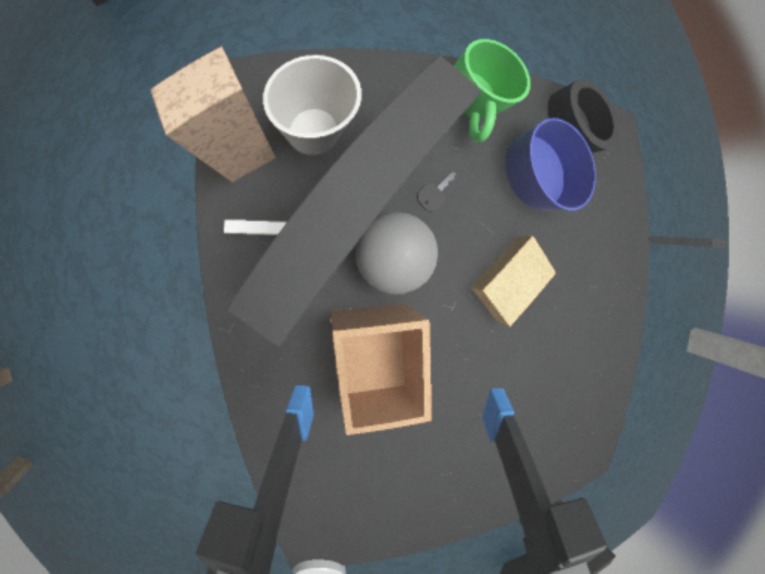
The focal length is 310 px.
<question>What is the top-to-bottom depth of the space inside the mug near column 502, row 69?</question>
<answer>62 mm</answer>
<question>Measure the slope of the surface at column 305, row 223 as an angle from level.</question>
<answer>0 deg</answer>
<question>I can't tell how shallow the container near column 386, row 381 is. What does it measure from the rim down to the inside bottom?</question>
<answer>69 mm</answer>
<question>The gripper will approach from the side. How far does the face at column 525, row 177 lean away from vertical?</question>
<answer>4 deg</answer>
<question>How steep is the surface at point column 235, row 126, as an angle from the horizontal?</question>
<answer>90 deg</answer>
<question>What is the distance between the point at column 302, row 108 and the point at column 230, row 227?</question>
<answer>136 mm</answer>
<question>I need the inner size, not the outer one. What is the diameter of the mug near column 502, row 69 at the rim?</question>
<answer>71 mm</answer>
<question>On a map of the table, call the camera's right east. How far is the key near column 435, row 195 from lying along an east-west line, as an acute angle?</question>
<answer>45 deg</answer>
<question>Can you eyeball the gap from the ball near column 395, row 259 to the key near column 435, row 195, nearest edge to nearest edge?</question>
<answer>31 mm</answer>
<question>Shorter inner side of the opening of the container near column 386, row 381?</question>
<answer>65 mm</answer>
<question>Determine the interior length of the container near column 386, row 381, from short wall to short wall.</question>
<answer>84 mm</answer>
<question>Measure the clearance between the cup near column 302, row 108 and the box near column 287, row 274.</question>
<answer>21 mm</answer>
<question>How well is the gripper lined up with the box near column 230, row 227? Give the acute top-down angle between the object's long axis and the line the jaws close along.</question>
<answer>3 deg</answer>
